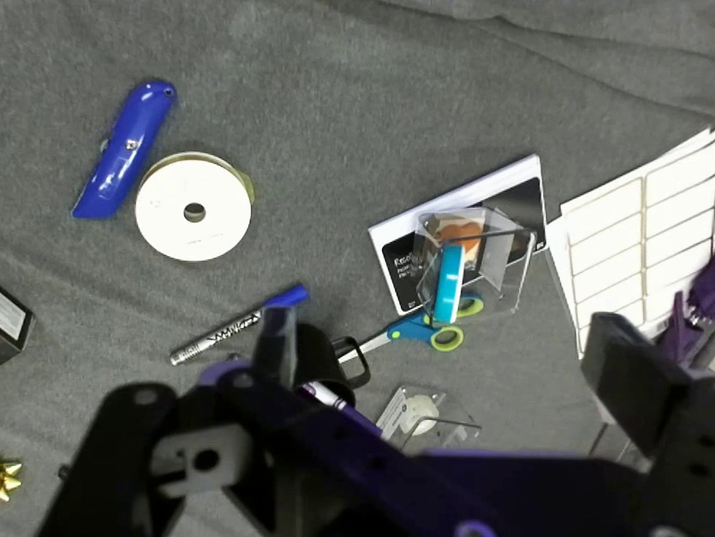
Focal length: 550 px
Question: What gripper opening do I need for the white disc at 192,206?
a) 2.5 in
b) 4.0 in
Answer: b) 4.0 in

